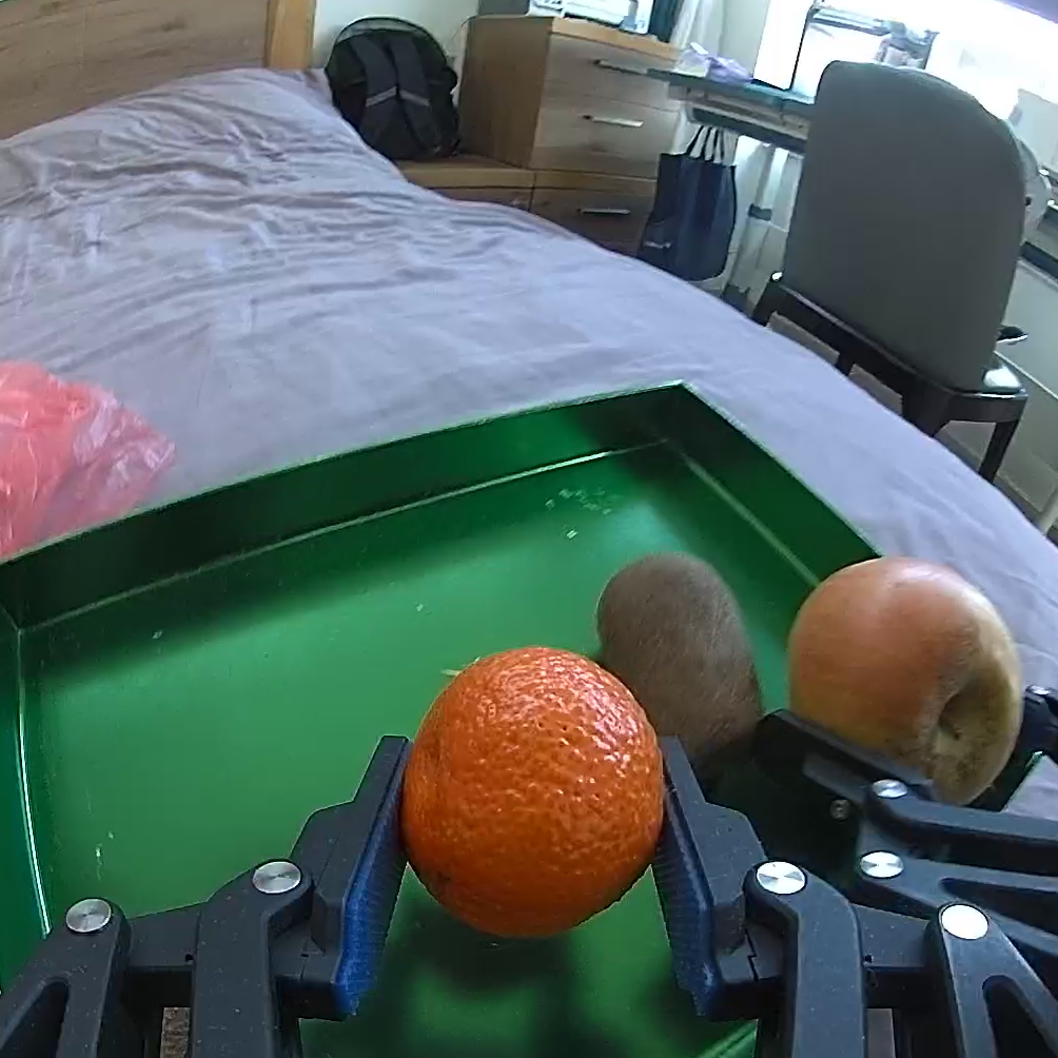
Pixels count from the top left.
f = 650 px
Operator: For the large orange @ column 533, row 763 to reach the kiwi @ column 668, row 621, which depth direction relative to the camera is needed: farther or closer?
A: closer
B: farther
Robot: B: farther
Operator: is a 70 mm opening between the fingers wide enough for the large orange @ column 533, row 763?
A: No
B: Yes
Robot: B: Yes
